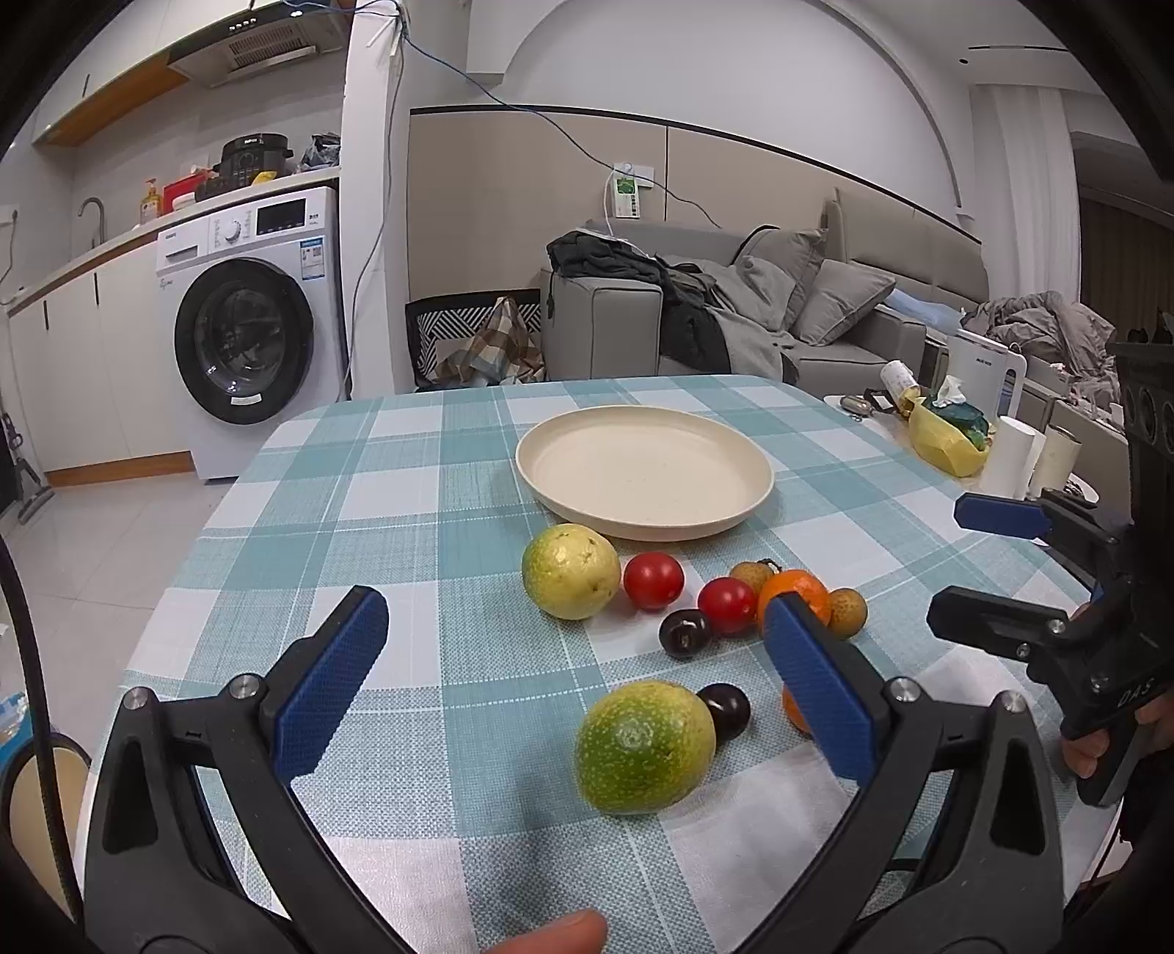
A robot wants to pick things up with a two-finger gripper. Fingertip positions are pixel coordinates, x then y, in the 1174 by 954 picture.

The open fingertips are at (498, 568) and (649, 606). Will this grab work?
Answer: Yes

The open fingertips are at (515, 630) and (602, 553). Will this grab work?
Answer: Yes

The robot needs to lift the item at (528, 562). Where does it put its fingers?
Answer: [[516, 556], [633, 628]]

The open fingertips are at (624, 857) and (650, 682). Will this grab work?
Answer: Yes

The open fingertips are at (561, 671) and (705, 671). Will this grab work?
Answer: No

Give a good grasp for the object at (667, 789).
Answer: [[550, 735], [731, 782]]

